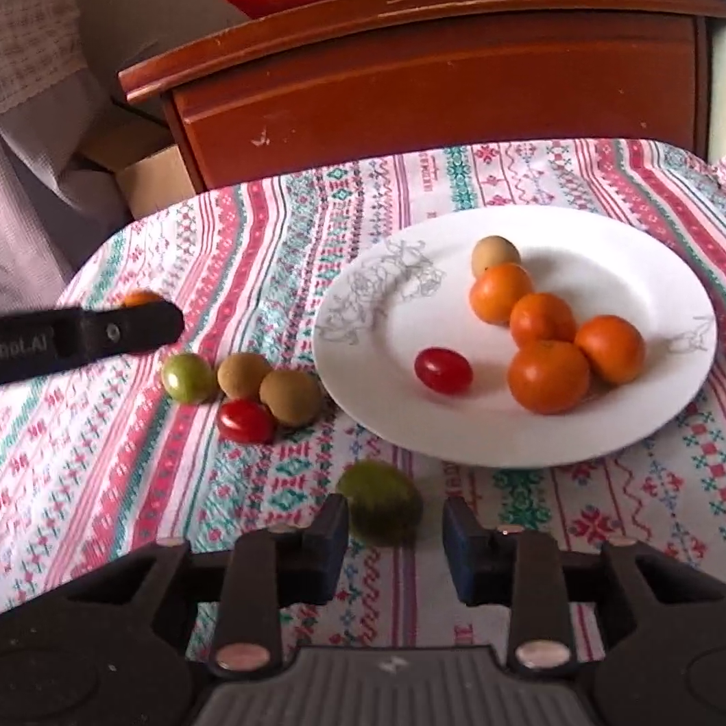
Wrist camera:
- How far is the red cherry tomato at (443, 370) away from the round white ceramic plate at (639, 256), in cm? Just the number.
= 14.3
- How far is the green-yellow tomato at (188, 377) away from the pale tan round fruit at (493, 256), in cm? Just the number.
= 17.1
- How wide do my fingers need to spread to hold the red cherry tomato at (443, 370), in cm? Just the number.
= 2.7
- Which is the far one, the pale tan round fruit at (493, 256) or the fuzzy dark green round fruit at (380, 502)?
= pale tan round fruit
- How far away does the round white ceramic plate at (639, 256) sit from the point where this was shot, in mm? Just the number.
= 260
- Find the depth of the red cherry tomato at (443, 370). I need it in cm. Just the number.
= 21.6
